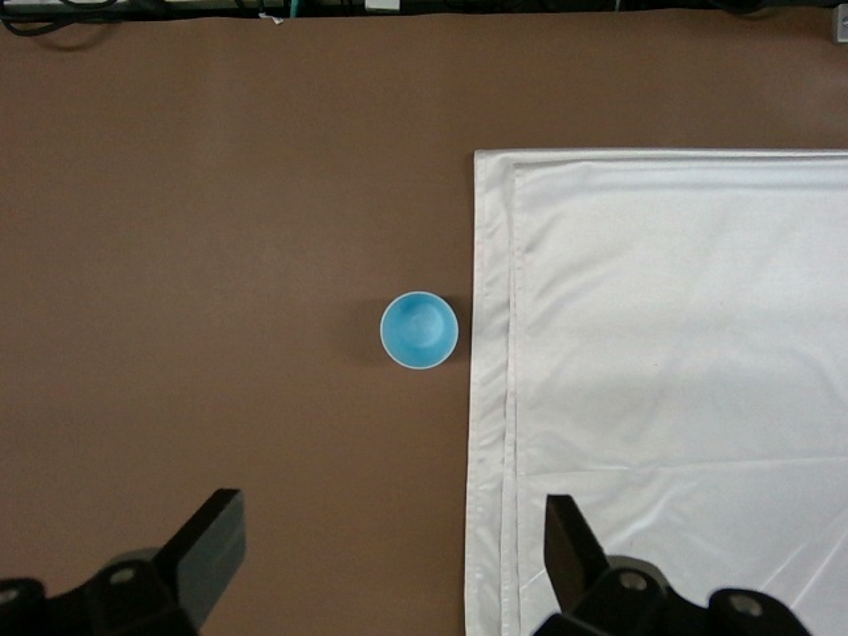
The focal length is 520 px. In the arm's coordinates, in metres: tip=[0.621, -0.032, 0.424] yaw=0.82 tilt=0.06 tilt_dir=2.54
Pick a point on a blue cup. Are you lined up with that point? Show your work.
Blue cup: at (419, 327)
Going straight down, the gripper lands at: (423, 368)
Offset right in the image ≈ -0.004 m
Offset up in the image ≈ 0.047 m
Image right, in the arm's axes = (cos(yaw), sin(yaw)) = (cos(0.82), sin(0.82)) = (0.682, 0.731)
Image up, in the arm's axes = (-sin(yaw), cos(yaw)) = (-0.731, 0.682)
Move = offset right · image right + offset up · image up = -0.004 · (0.682, 0.731) + 0.047 · (-0.731, 0.682) = (-0.037, 0.029) m
Goal = tip + move = (0.621, -0.032) + (-0.037, 0.029) = (0.584, -0.003) m
Distance to move = √((-0.037)² + 0.029²) = 0.047 m
Lined up (within 0.02 m)? 0.047 ≥ 0.02, so no
